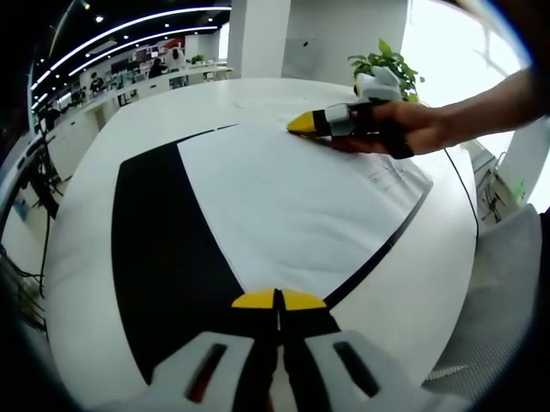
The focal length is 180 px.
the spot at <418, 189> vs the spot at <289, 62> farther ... The spot at <289, 62>
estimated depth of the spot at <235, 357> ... 5 cm
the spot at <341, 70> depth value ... 208 cm
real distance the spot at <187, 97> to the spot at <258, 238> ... 62 cm
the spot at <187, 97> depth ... 50 cm
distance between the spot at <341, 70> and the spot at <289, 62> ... 120 cm
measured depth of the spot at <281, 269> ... 13 cm
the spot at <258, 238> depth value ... 15 cm
